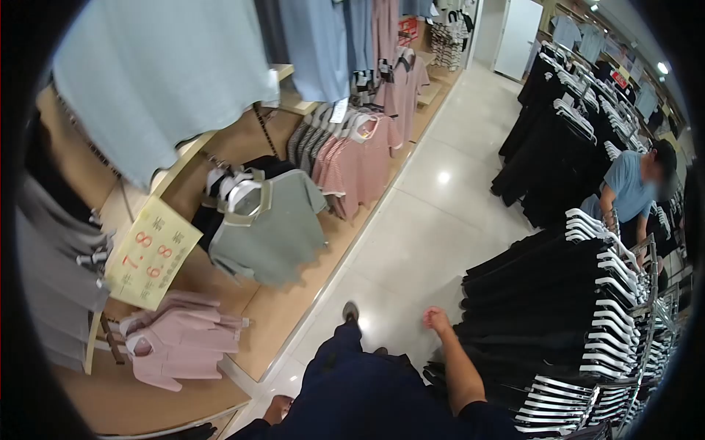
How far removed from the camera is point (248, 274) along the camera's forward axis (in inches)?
31.81

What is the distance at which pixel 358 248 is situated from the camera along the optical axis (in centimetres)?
167.9

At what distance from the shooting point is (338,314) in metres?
1.452

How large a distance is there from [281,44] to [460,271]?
1.771 metres

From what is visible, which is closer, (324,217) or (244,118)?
(244,118)

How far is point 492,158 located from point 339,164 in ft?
6.023

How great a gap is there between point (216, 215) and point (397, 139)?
1.123m

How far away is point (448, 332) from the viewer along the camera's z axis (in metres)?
0.597

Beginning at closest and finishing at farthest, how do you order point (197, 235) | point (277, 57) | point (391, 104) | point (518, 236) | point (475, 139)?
point (197, 235)
point (277, 57)
point (391, 104)
point (518, 236)
point (475, 139)

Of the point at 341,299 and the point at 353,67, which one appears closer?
the point at 353,67

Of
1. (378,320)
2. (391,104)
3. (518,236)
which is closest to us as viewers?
(391,104)

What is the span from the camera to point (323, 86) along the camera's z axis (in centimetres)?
64.3

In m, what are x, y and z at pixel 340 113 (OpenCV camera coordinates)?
(-0.062, -0.335, 0.686)

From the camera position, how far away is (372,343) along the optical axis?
1.382 metres

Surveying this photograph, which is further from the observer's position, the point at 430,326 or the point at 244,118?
the point at 244,118

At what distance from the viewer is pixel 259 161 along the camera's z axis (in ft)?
2.302

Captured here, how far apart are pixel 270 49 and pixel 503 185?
208.3 centimetres

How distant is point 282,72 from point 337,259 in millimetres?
1316

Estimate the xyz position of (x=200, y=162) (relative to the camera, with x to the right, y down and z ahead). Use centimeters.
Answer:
(-56.6, -18.5, 63.7)

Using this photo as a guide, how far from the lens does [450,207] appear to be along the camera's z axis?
6.128ft

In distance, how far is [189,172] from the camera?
63.2 centimetres

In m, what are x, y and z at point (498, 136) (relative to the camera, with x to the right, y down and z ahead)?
(1.673, -0.938, 2.203)

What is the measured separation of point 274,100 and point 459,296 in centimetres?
162.7
